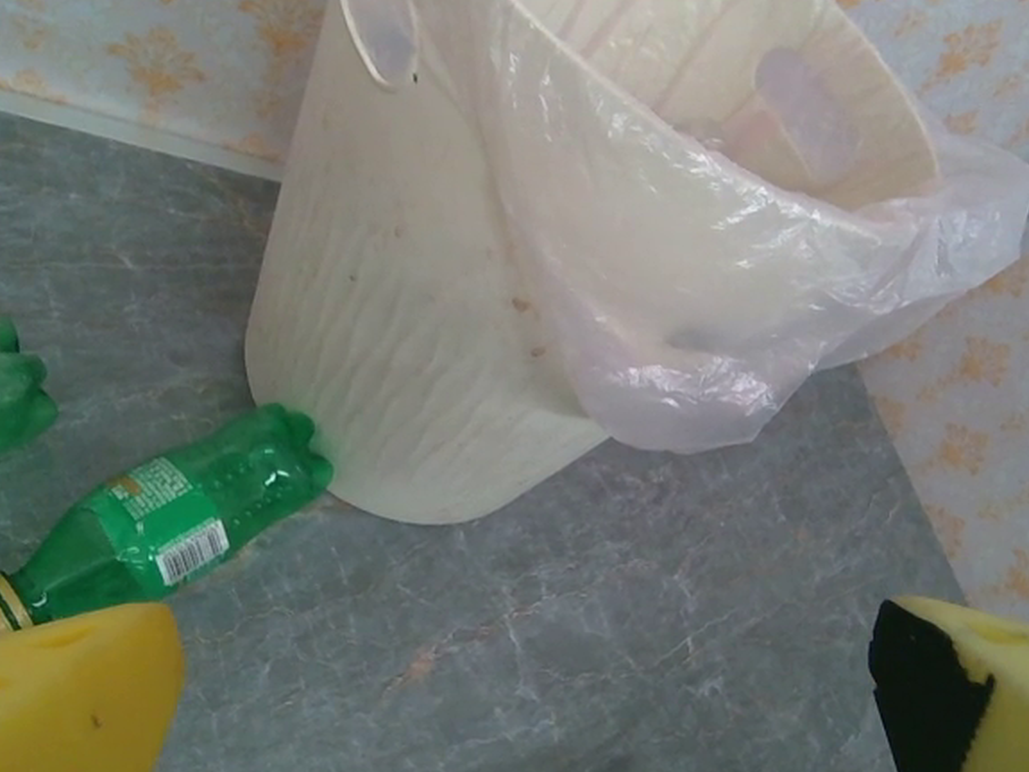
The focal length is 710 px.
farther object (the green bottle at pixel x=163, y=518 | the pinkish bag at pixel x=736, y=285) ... green bottle
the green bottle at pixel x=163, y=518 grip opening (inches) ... 2
